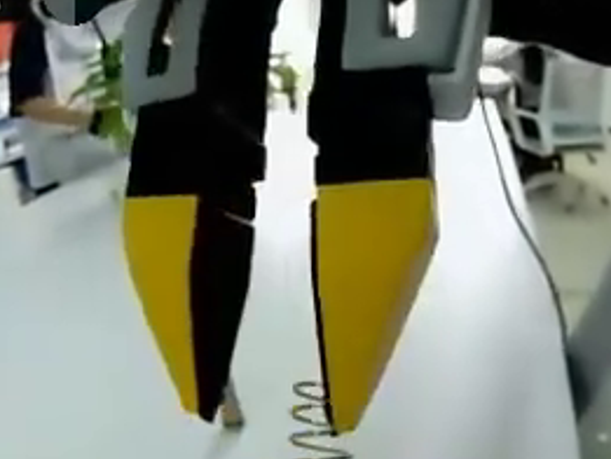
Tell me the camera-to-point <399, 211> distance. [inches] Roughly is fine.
The depth is 3 in.
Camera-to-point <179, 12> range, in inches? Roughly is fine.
Around 4 in.
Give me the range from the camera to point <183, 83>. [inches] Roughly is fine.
The depth is 4 in.
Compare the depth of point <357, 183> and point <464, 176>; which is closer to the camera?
It's point <357, 183>.
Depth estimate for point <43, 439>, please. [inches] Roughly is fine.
Roughly 12 in from the viewpoint.
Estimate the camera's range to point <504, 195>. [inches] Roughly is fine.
Around 26 in.
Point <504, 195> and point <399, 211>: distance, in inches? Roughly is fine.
roughly 25 in
